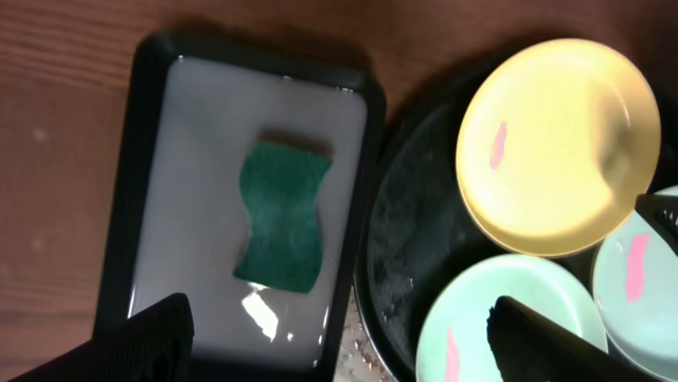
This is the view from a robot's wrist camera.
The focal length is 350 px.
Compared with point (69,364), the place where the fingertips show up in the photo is higher.
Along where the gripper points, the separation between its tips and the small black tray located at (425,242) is 193 mm.
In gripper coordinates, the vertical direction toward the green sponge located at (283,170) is down.
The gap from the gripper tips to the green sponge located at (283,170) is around 185 mm.
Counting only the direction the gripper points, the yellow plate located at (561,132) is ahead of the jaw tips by 236 mm.
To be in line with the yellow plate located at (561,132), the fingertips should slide 202 mm right.
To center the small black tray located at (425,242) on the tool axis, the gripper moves 77 mm right and 109 mm down.
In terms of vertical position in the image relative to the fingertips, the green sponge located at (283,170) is further up.
